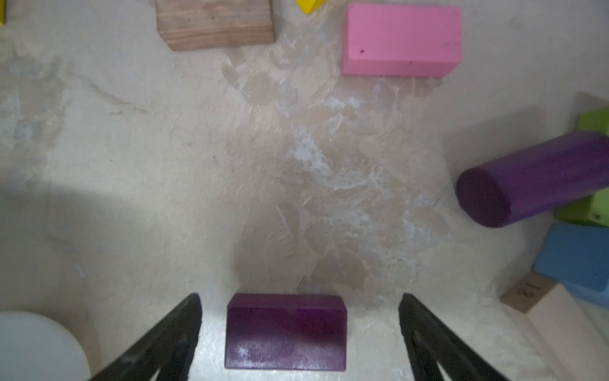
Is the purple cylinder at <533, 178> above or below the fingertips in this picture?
Above.
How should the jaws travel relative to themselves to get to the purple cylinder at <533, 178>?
10.4 cm to the right; 4.9 cm up; 2.7 cm forward.
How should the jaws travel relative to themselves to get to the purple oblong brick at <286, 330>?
0.8 cm to the left; 1.7 cm down; 0.2 cm forward.
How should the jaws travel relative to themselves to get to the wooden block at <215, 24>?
4.6 cm to the left; 10.9 cm up; 7.2 cm forward.
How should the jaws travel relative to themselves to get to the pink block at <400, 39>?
5.1 cm to the right; 10.3 cm up; 7.0 cm forward.
